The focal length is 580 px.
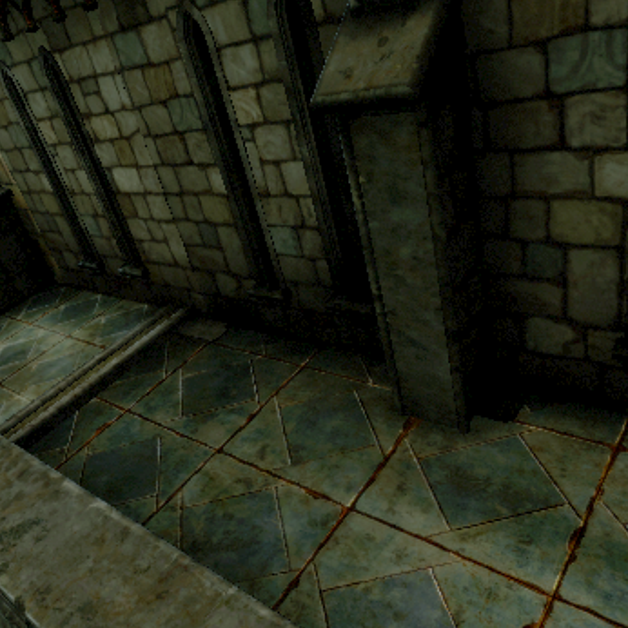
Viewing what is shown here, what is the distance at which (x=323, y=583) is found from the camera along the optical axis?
3486 mm

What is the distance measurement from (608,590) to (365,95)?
113 inches

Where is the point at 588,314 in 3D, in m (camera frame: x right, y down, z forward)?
(1.74, 0.01, 3.91)

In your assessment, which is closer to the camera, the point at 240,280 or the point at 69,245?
the point at 240,280

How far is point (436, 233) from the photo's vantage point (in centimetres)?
349

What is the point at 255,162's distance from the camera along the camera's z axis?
4.89m

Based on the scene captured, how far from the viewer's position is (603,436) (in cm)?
402

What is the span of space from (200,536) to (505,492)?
2063 millimetres

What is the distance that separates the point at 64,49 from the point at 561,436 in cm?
555

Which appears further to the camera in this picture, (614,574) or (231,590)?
(614,574)

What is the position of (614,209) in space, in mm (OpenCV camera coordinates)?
(1676, -585, 3477)

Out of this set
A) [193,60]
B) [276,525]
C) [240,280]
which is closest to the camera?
[276,525]

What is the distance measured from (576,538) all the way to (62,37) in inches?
232

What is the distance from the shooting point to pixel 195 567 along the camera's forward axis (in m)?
2.96

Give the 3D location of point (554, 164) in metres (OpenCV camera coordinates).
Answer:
(1.37, -0.86, 3.53)

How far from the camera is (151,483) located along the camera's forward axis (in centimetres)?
454

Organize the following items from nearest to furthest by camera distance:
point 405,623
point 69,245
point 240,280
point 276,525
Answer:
point 405,623, point 276,525, point 240,280, point 69,245

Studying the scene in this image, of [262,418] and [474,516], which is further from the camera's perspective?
[262,418]

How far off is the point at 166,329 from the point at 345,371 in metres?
2.33

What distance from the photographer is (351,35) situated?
11.0 feet

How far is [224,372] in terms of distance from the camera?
5664mm

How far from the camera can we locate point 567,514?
3572 mm

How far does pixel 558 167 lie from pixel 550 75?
0.52m
